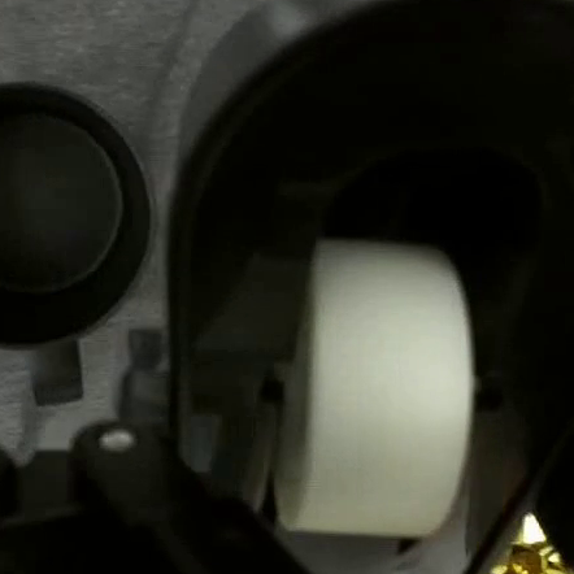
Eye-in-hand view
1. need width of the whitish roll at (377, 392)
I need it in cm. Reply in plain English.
For the whitish roll at (377, 392), the width is 2.1 cm.
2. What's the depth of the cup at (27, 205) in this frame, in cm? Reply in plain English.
The cup at (27, 205) is at a depth of 38.0 cm.
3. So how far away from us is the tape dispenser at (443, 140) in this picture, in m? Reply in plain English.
The estimated depth of the tape dispenser at (443, 140) from the camera is 0.104 m.
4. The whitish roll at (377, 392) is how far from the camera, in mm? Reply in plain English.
The distance from the camera to the whitish roll at (377, 392) is 118 mm.
